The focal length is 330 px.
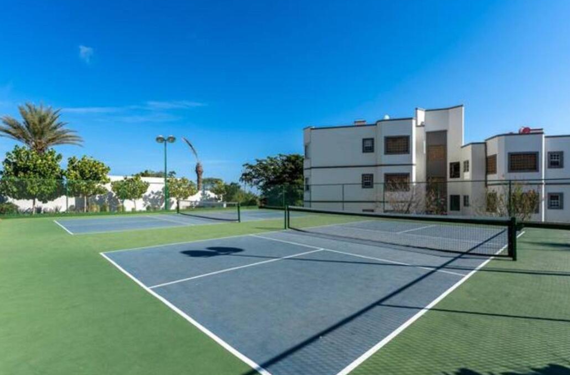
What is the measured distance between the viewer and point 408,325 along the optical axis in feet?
15.6

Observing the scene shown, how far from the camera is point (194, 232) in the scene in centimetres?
1473

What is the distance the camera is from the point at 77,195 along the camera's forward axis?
88.9ft

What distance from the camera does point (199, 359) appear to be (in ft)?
11.9

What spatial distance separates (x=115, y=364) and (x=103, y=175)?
31084mm

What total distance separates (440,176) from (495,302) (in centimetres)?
2953

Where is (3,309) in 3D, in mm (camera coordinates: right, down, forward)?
(-4554, 1976, 5005)

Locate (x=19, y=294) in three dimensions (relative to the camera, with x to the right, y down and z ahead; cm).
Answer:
(-496, 200, 581)

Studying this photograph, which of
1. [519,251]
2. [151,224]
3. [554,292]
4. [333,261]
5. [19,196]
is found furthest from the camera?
[19,196]

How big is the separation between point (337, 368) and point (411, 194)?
2563 cm

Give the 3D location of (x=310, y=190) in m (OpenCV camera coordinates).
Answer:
(2.64, 0.38, 33.94)

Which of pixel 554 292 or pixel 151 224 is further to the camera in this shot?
pixel 151 224

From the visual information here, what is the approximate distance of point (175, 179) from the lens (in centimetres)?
3506

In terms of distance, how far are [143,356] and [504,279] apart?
748 cm

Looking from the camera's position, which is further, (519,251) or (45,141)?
(45,141)

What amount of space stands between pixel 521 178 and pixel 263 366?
1160 inches

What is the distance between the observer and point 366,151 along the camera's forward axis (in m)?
32.3

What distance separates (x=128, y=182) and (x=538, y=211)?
33700mm

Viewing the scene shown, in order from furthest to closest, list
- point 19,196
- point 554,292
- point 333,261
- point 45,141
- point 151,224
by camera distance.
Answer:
point 45,141 → point 19,196 → point 151,224 → point 333,261 → point 554,292

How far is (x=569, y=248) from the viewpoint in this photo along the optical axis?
36.8ft

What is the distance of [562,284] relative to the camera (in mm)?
7034

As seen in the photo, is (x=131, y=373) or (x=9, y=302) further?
(x=9, y=302)

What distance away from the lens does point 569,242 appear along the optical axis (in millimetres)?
12591
